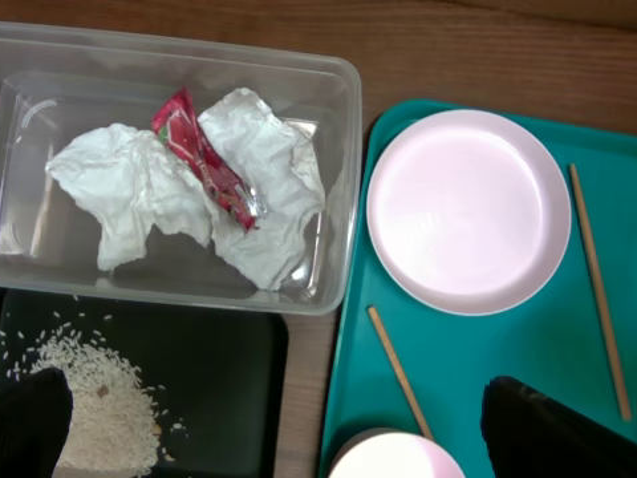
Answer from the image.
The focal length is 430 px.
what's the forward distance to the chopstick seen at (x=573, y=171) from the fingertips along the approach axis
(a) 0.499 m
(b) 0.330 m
(b)

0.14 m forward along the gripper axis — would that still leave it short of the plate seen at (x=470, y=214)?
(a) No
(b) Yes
(b)

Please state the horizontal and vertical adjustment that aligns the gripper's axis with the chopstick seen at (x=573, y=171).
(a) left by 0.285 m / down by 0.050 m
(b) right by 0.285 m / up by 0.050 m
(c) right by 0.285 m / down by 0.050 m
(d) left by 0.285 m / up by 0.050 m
(c)

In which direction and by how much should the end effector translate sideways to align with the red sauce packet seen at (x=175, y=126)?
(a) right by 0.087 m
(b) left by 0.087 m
(b)

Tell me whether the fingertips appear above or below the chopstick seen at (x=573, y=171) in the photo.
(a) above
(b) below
(b)

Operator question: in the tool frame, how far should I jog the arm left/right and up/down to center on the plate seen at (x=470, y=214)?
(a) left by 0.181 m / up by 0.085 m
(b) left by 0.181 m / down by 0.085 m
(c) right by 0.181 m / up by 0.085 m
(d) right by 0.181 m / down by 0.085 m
(d)

